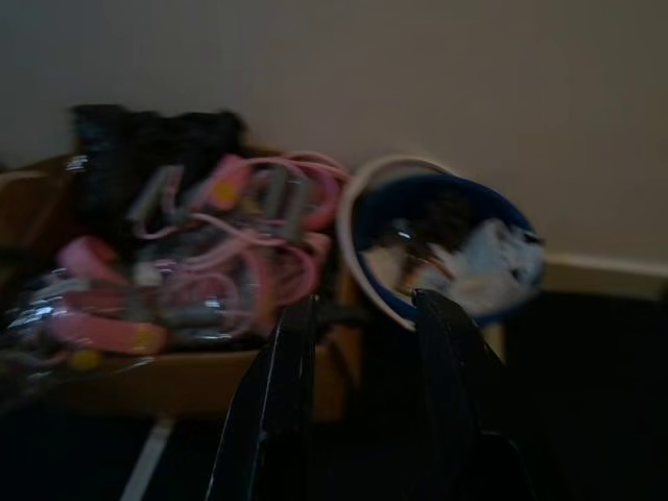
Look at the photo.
Question: Estimate how far from the lens the spot at (x=398, y=180) is.
Answer: roughly 739 millimeters

Question: Work out how far the spot at (x=307, y=284) is from the camera's viewpoint.
Answer: roughly 606 millimeters

Question: Estimate the distance that separates the spot at (x=515, y=241) and the spot at (x=407, y=257).
Answer: roughly 171 millimeters

Question: Find the depth of the spot at (x=407, y=257).
Answer: roughly 720 millimeters

Question: Compute the depth of the spot at (x=347, y=238) in camera coordinates.
Answer: roughly 621 millimeters

Question: How far away from the viewer does the spot at (x=262, y=167) sit?
Answer: roughly 657 millimeters

Question: If I'm looking through this camera, how far away is the spot at (x=139, y=238)?
Answer: roughly 658 millimeters

